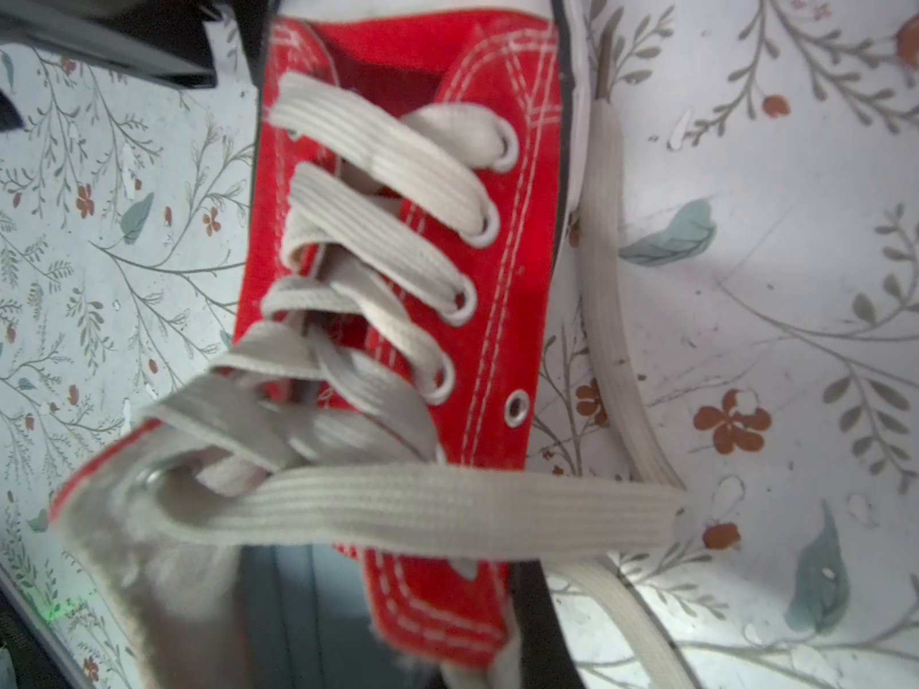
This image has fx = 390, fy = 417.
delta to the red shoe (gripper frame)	Left by 0.02 metres, up by 0.09 metres, forward by 0.02 metres
